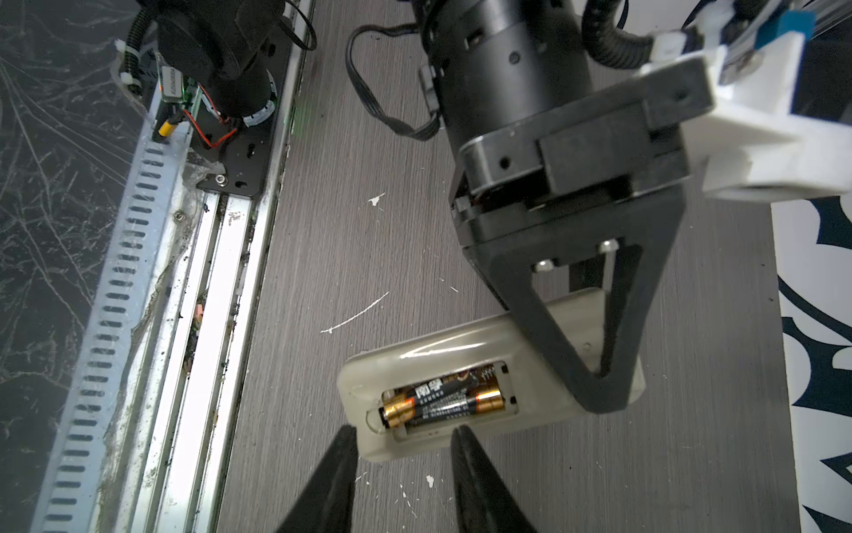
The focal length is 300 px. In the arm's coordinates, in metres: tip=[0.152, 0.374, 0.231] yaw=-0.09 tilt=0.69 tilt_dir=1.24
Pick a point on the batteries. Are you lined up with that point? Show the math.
Batteries: at (443, 401)
Where the gripper would land if lowered vertically: (387, 413)
Offset right in the image ≈ 0.024 m
Offset up in the image ≈ 0.004 m
Image right, in the arm's axes = (cos(yaw), sin(yaw)) = (cos(-0.09), sin(-0.09)) = (0.996, -0.090)
Image up, in the arm's axes = (-sin(yaw), cos(yaw)) = (0.090, 0.996)
Move = offset right × image right + offset up × image up = 0.024 × (0.996, -0.090) + 0.004 × (0.090, 0.996) = (0.024, 0.002) m
Target = tip + move = (0.152, 0.374) + (0.024, 0.002) = (0.176, 0.376) m
Distance to move = √(0.024² + 0.002²) = 0.024 m
Lined up (within 0.02 m)? 0.024 ≥ 0.02, so no
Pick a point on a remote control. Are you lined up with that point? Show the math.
Remote control: at (451, 351)
Where the gripper would land if lowered vertically: (387, 413)
Offset right in the image ≈ 0.026 m
Offset up in the image ≈ 0.024 m
Image right, in the arm's axes = (cos(yaw), sin(yaw)) = (cos(-0.09), sin(-0.09)) = (0.996, -0.090)
Image up, in the arm's axes = (-sin(yaw), cos(yaw)) = (0.090, 0.996)
Move = offset right × image right + offset up × image up = 0.026 × (0.996, -0.090) + 0.024 × (0.090, 0.996) = (0.028, 0.022) m
Target = tip + move = (0.152, 0.374) + (0.028, 0.022) = (0.180, 0.396) m
Distance to move = √(0.028² + 0.022²) = 0.036 m
Lined up (within 0.02 m)? 0.036 ≥ 0.02, so no
